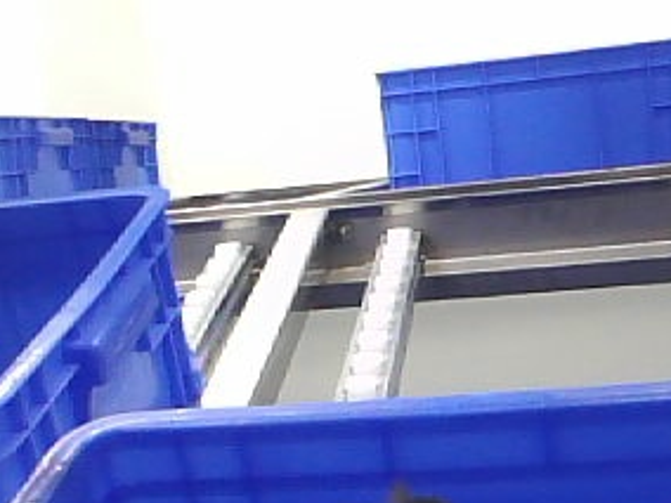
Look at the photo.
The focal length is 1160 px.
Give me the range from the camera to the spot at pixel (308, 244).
112 centimeters
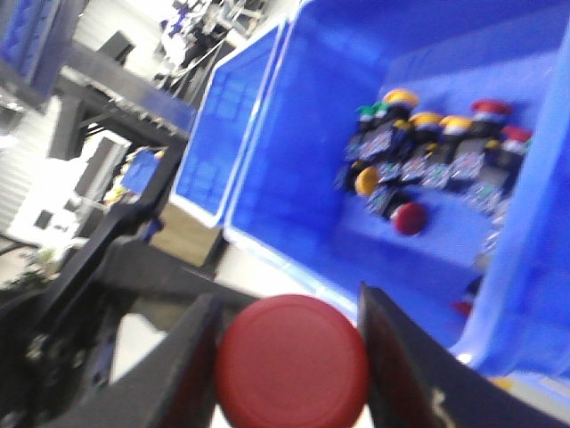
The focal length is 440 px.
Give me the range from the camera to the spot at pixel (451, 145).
46 centimeters
